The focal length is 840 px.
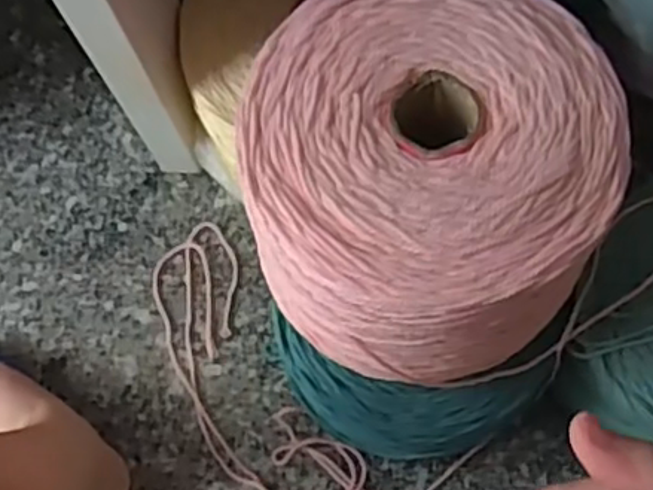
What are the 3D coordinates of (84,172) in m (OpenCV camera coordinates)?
(-0.232, -0.068, 0.837)

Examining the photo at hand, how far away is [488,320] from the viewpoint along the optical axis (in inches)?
18.68

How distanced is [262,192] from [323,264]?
54mm

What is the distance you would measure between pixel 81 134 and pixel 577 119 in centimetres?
53.5

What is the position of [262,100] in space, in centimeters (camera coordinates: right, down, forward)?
(-3.6, -8.1, 49.2)

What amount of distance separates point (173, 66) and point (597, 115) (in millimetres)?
367

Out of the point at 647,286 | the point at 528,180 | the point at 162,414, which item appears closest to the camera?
the point at 528,180

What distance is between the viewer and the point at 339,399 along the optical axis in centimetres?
60.3

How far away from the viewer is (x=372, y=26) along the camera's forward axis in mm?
503

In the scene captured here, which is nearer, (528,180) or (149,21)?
(528,180)

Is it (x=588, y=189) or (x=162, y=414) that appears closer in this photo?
(x=588, y=189)

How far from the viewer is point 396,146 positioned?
0.472 meters

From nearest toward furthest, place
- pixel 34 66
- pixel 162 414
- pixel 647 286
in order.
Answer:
pixel 647 286 → pixel 162 414 → pixel 34 66

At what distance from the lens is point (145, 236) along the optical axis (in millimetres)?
812

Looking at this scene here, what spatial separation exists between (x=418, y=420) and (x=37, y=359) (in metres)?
0.377

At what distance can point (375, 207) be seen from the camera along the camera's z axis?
0.454 metres

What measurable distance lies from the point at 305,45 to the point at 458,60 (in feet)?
0.293

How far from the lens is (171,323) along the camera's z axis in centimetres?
78.1

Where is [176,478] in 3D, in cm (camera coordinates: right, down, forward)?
(-13.2, 20.6, 73.3)

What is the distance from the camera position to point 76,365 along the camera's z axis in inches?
30.45

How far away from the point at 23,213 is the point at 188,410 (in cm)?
24.9

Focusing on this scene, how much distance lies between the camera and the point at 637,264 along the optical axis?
0.587 metres
